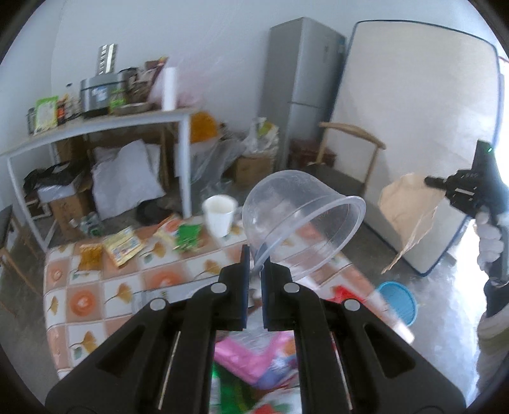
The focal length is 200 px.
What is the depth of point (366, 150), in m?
1.36
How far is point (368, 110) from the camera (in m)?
1.28
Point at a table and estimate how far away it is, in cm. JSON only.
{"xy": [127, 286], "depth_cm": 30.3}
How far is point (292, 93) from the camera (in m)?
1.54
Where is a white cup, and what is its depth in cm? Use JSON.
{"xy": [219, 215], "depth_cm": 42.5}
